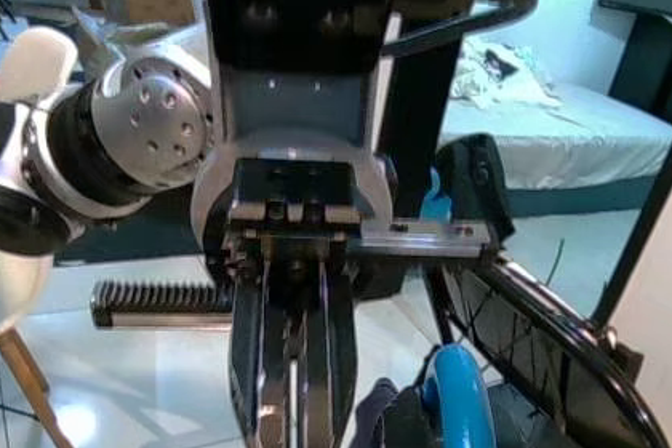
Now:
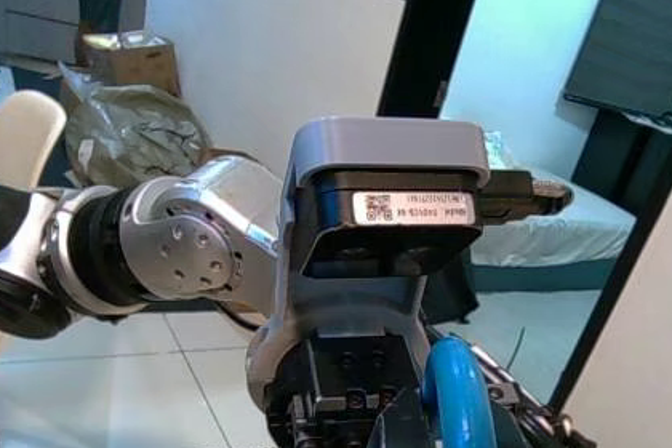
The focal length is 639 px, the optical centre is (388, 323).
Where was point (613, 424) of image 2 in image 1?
[661, 342]
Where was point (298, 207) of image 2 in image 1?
moved
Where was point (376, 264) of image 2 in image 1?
moved
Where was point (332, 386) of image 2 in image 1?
moved
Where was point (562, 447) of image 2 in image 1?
[607, 359]
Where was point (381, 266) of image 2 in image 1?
moved
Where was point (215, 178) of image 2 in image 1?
moved
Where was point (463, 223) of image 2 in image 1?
moved
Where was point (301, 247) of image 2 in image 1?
moved
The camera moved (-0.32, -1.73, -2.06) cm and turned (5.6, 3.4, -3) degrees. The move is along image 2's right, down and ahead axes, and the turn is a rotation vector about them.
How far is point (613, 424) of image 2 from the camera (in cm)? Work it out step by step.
Match in image 1: (661, 342)
Lens distortion: small
With the camera's turn undone = (661, 342) rotated by (-5.6, -3.4, 3) degrees = (616, 417)
Parallax in y = 417 - 424 = -7 px, too small to triangulate
Depth ~ 102.1 cm
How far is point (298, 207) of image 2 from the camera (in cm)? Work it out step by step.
Match in image 1: it moved, so can't triangulate
Depth ~ 16.8 cm
